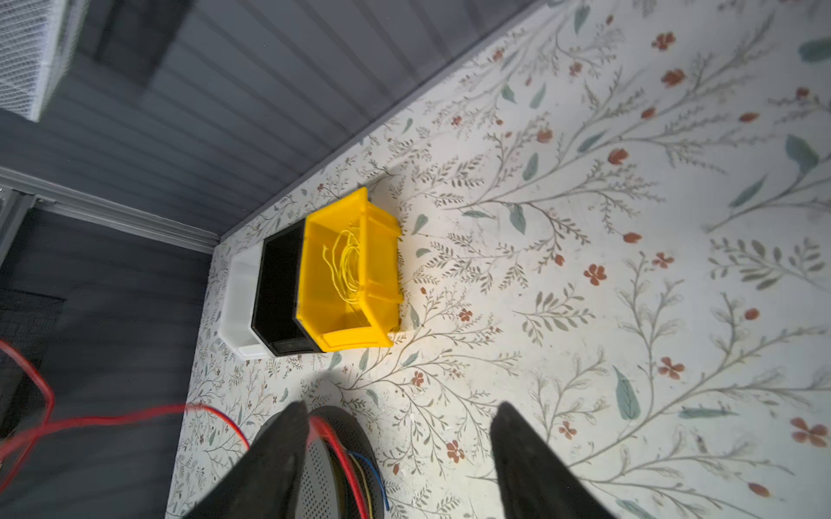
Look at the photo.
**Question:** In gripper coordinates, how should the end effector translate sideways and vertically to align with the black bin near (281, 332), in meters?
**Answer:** Left by 0.192 m and down by 0.237 m

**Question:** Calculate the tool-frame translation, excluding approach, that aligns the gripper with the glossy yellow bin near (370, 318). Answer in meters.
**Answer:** Left by 0.031 m and down by 0.118 m

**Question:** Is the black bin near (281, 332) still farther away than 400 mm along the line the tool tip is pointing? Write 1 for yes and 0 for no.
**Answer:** 0

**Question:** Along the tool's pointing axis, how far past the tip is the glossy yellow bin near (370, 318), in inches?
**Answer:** Approximately 7.8 in

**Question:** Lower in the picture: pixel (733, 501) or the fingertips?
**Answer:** Pixel (733, 501)

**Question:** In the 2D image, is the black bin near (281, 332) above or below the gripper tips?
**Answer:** Above

